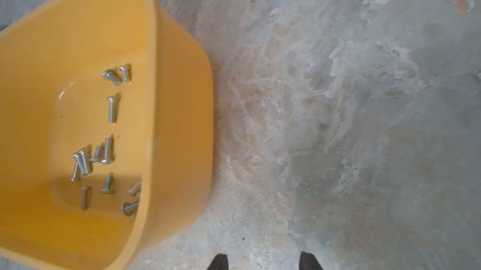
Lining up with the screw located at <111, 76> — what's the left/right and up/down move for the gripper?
14.9 centimeters left; 4.6 centimeters up
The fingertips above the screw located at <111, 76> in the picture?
no
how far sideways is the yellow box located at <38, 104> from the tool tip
24.9 centimeters left
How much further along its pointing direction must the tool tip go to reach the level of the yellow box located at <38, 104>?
16.5 centimeters
